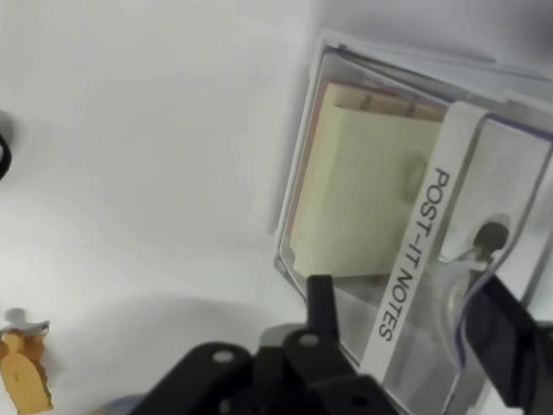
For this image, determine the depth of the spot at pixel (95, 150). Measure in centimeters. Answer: 25.4 cm
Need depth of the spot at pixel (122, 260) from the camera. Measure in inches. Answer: 11.1 in
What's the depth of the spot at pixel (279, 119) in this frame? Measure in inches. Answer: 10.9 in
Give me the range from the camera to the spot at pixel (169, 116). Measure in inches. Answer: 10.1 in
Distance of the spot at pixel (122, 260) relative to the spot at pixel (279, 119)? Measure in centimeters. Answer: 10.3 cm
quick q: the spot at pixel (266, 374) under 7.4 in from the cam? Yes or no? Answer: yes
